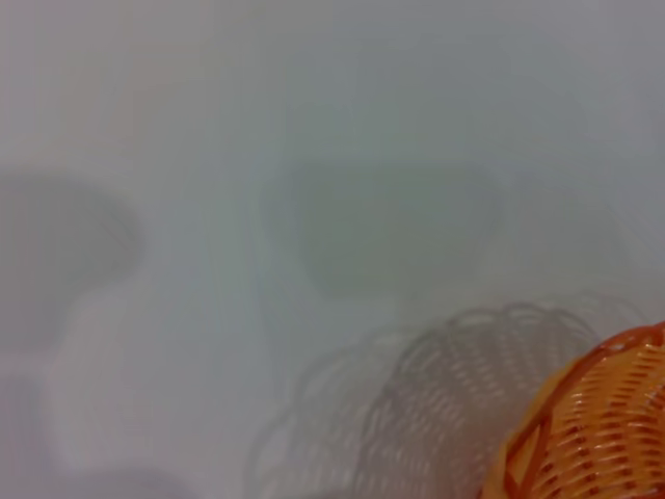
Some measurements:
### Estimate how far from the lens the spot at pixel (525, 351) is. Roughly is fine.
26 centimetres

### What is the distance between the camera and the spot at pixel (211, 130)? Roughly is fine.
21 centimetres

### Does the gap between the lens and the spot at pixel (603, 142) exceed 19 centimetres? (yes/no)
Yes

